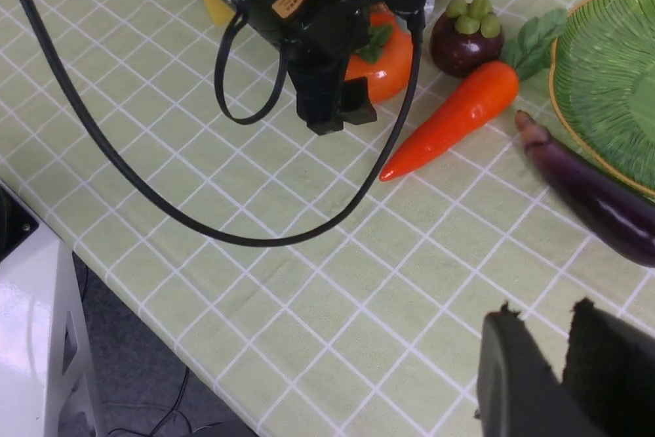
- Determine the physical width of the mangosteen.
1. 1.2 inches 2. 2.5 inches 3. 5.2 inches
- 2
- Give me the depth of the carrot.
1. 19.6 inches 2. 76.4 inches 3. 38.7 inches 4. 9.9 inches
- 1
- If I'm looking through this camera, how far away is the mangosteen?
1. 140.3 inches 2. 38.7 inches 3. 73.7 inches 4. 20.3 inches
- 4
